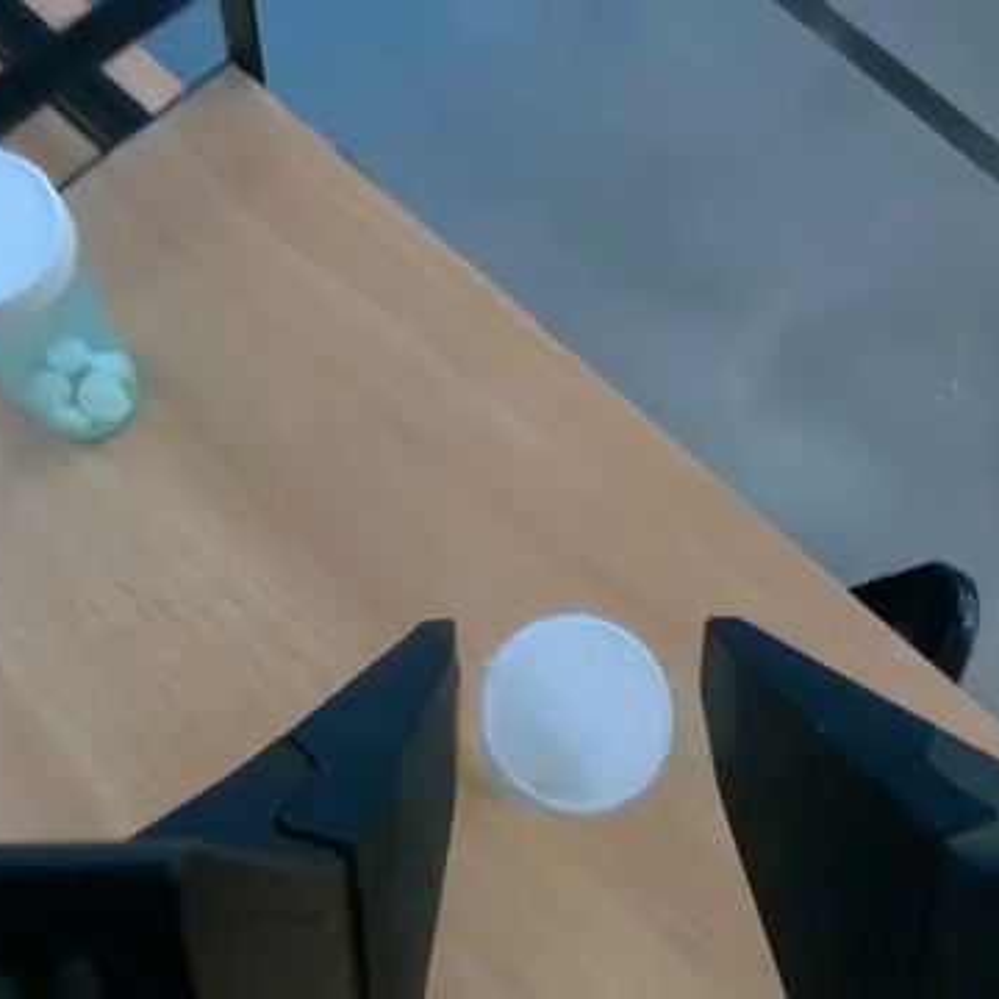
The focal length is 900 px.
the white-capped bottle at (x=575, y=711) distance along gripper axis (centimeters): 0.7
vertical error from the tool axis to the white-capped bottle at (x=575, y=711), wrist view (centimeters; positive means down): 1.3
